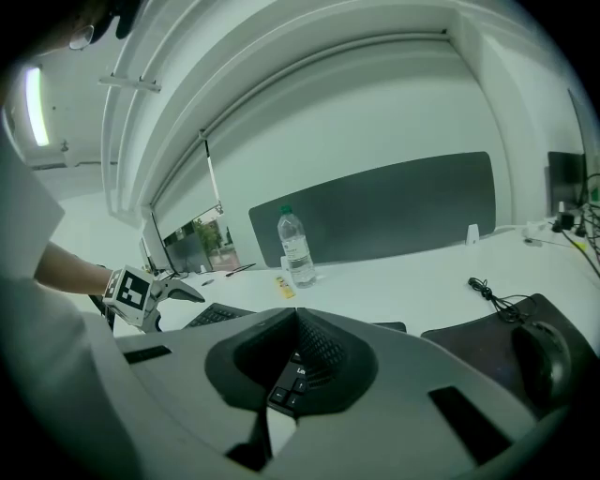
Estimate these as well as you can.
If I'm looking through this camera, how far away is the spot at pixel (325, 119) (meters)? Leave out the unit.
0.543

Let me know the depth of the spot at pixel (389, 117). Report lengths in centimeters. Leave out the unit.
44.0

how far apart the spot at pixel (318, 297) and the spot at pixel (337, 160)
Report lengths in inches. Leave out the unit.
22.5

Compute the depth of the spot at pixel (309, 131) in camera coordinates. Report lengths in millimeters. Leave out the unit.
587

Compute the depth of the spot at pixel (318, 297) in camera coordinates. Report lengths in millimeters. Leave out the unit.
306

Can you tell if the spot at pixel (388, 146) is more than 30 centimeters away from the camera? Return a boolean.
True

